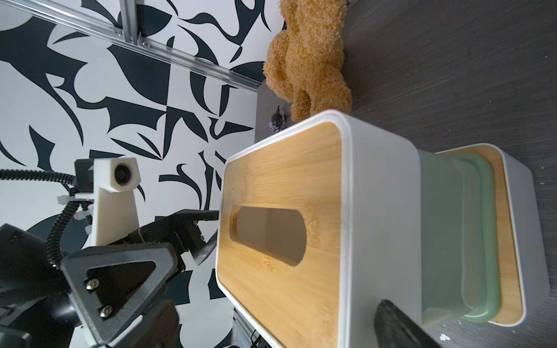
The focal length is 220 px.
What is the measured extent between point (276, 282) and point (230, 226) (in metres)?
0.09

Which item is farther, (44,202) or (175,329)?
(44,202)

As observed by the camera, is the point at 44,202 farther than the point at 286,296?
Yes

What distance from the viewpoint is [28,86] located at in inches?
22.01

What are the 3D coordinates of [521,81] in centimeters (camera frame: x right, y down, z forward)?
(25.7, -9.1, 23.9)

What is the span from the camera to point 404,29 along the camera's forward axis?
36.3 cm

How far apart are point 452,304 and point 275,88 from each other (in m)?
0.50

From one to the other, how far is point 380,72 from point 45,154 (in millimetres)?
793

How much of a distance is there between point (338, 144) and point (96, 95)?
2.529 ft

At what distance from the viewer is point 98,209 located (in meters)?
0.20

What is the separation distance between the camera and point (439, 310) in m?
0.13

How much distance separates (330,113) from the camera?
0.12 m

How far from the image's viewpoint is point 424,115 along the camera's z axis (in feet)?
1.05

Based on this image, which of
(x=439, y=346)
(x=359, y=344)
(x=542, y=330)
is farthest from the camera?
(x=542, y=330)

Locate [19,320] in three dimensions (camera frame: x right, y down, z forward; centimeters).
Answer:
(-23.5, 12.5, 19.8)

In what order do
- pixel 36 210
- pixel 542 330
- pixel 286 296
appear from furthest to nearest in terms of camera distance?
1. pixel 36 210
2. pixel 542 330
3. pixel 286 296

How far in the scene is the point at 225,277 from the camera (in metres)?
0.20

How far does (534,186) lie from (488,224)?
0.363ft

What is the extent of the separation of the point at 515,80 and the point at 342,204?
0.29 metres

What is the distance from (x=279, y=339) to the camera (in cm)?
12.7

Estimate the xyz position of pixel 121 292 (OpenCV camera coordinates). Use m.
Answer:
(-0.119, 0.084, 0.166)

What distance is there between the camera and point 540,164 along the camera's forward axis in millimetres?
218

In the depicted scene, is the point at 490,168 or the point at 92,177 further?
the point at 92,177
